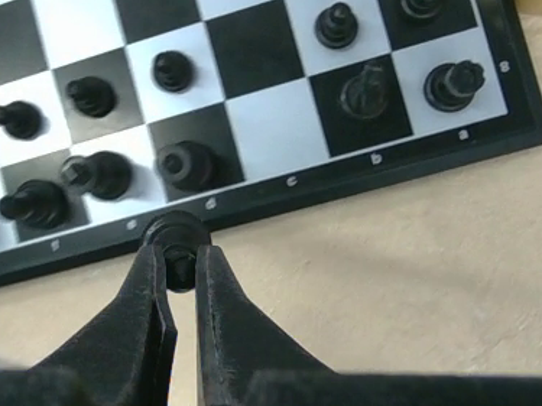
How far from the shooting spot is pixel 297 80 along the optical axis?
23.6 cm

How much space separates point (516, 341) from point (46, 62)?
0.211 meters

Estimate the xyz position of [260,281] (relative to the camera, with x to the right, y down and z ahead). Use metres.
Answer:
(-0.005, 0.031, 0.255)

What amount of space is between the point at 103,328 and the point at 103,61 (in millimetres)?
169

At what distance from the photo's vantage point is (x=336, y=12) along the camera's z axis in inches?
8.95

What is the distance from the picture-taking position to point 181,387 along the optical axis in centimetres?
10.6

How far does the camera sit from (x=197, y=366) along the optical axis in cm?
7.9

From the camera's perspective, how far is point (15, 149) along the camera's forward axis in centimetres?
23.9

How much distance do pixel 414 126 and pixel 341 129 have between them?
2.6 centimetres

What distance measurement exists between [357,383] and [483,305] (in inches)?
9.18

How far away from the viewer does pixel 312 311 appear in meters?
0.255

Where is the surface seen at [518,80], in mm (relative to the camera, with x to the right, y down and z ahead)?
(86, -44, 234)

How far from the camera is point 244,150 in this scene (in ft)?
0.778

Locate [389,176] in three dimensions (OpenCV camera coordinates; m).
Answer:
(0.042, -0.010, 0.237)

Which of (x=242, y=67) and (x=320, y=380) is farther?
(x=242, y=67)

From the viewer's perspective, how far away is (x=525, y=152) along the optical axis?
0.825 feet

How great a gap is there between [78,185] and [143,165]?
0.085 feet

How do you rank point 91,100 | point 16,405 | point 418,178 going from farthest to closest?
point 418,178 → point 91,100 → point 16,405

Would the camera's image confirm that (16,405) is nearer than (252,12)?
Yes

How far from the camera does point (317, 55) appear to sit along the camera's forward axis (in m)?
0.236

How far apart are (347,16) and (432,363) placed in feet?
0.447

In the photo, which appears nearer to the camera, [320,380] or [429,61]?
[320,380]

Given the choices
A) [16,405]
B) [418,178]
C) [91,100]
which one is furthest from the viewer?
[418,178]
